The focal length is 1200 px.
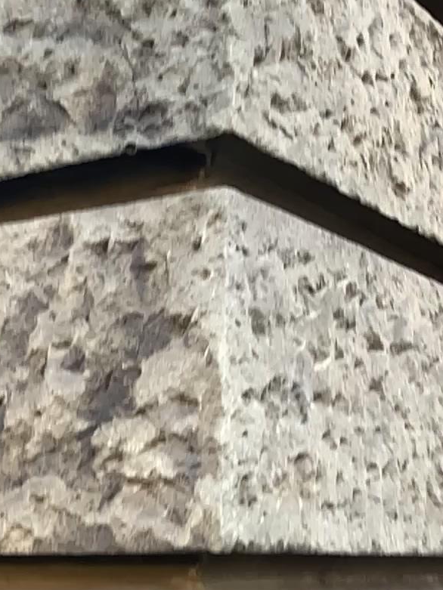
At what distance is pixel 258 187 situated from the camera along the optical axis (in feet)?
5.57

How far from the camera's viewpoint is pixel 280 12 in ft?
5.47

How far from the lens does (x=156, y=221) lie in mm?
1561

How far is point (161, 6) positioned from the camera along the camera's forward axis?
1.61m

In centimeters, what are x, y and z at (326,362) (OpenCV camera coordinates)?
(14, 9, 168)

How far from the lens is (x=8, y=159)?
1721 millimetres

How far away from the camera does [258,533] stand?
151cm

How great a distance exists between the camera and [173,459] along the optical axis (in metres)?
1.46

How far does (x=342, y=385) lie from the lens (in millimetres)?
1714

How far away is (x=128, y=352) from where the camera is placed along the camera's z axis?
1533 mm
